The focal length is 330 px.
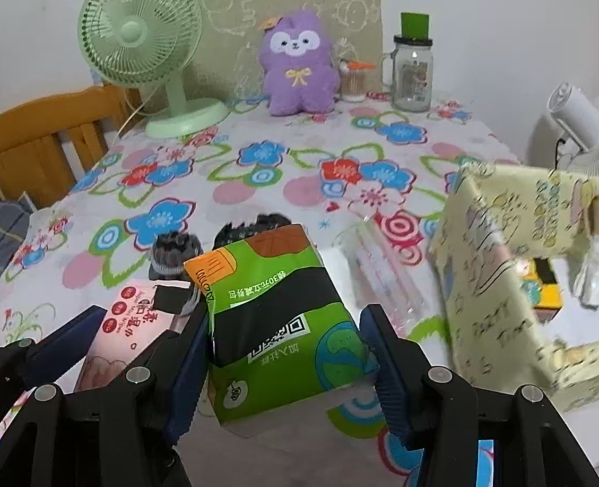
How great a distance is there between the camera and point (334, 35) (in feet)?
1.891

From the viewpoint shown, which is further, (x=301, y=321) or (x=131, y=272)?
(x=131, y=272)

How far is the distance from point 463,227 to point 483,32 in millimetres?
650

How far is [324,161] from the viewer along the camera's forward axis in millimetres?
416

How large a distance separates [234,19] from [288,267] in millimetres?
651

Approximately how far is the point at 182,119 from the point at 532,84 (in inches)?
32.52

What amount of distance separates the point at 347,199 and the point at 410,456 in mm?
261

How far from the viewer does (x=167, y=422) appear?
0.214 feet

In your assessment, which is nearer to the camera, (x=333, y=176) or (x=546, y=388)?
(x=546, y=388)

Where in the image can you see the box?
[573, 290]

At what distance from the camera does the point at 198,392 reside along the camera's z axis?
0.089 meters

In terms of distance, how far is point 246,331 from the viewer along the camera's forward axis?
0.105 m

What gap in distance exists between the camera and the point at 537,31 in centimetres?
50.0

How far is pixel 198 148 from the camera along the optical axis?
1.602 feet

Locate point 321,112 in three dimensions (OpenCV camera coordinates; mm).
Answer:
(41, -234, 554)

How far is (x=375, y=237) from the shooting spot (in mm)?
273

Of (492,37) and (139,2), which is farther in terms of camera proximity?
(492,37)

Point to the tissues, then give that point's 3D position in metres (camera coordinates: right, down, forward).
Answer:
[278, 332], at (-0.006, 0.028, 0.102)

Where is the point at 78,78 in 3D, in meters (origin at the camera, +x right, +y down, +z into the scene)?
(-0.551, -0.405, 0.600)
